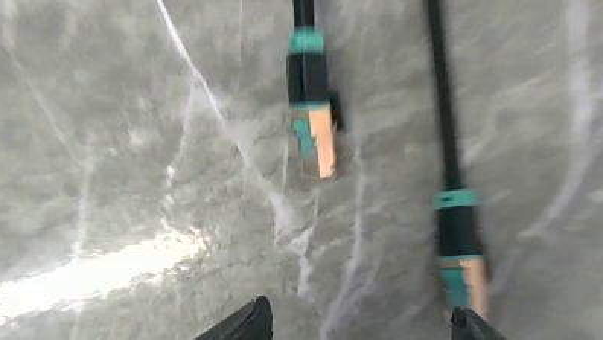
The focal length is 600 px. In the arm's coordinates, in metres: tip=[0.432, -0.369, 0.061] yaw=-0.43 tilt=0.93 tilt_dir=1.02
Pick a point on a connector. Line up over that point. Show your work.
Connector: pixel (457, 232)
Spot straight below the gripper: (342, 307)
Gap right in the picture ≈ 0.035 m
Gap up in the picture ≈ 0.025 m
Picture right, in the arm's axes = (cos(yaw), sin(yaw)) = (cos(-0.43), sin(-0.43)) = (0.909, -0.417)
Picture up, in the arm's axes = (-sin(yaw), cos(yaw)) = (0.417, 0.909)
Move = gap right × picture right + gap up × picture up = 0.035 × (0.909, -0.417) + 0.025 × (0.417, 0.909) = (0.042, 0.008) m
New position = tip + move = (0.432, -0.369) + (0.042, 0.008) = (0.474, -0.361) m
Length of the move = √(0.042² + 0.008²) = 0.043 m
Lined up to begin with (within 0.02 m)? 0.043 ≥ 0.02, so no
